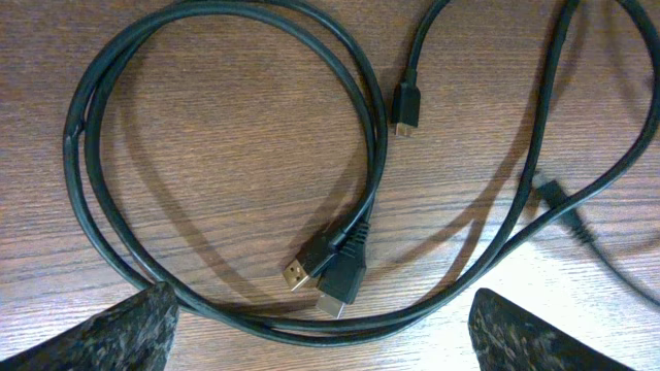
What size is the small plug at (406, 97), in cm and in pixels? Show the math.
True size ≈ 3.4 cm
Endpoints: (403, 135), (409, 69)
Size in the image = √((409 - 403)² + (135 - 69)²) = 66 px
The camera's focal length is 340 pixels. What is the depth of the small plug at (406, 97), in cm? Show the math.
Depth = focal length · true size / size in the image = 340 · 3.4 / 66 = 17.5 cm
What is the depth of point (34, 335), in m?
0.168
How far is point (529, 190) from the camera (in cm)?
19.6
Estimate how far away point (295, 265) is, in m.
0.179
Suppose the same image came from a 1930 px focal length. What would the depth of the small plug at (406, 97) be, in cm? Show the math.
Depth = focal length · true size / size in the image = 1930 · 3.4 / 66 = 99.4 cm
